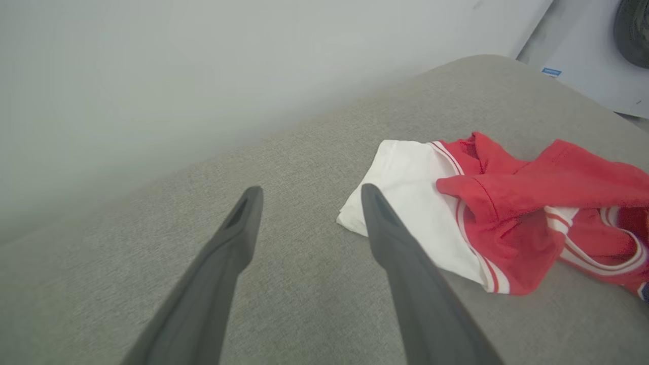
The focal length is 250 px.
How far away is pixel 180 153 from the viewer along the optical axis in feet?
1.425

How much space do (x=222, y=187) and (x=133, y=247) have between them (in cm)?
9.4

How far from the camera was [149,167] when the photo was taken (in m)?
0.420

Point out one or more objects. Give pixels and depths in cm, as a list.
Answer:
- garment [405, 192]: 24.3 cm

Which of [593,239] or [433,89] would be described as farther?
[433,89]

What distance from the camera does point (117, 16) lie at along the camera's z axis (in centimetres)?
26.7

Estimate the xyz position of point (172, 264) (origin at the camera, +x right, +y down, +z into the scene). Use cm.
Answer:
(-12.9, 7.7, 21.0)

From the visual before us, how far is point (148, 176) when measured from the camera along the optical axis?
1.411 feet

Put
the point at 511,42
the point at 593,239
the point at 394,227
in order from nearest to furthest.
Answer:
the point at 394,227 < the point at 593,239 < the point at 511,42

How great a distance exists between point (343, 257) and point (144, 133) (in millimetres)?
358

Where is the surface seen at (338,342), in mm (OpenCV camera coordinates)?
(11, 122, 178)

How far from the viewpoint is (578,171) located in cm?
23.1

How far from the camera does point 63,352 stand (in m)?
0.167

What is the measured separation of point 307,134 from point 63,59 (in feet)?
0.957

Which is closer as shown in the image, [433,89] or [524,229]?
[524,229]

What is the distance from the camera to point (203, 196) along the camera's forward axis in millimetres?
259

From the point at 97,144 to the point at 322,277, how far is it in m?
0.381

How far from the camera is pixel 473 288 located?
0.667ft
